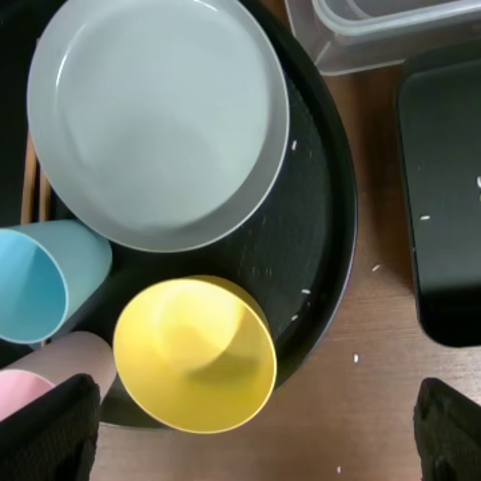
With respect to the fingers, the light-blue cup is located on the left.
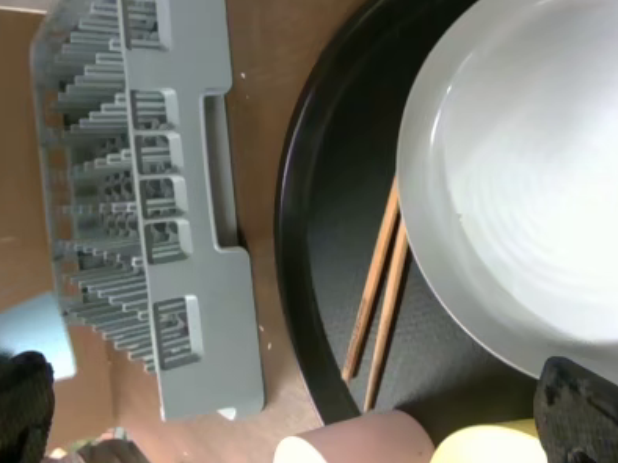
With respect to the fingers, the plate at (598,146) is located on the right.
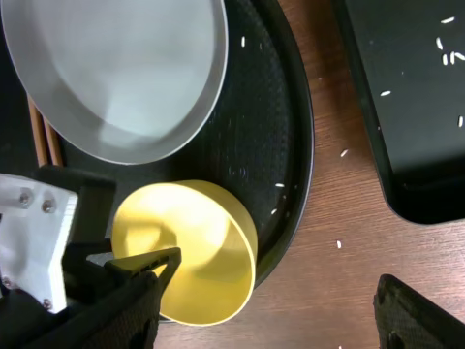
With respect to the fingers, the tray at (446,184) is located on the right.
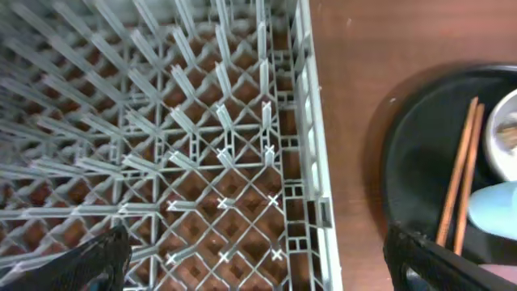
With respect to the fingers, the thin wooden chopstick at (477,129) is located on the right.
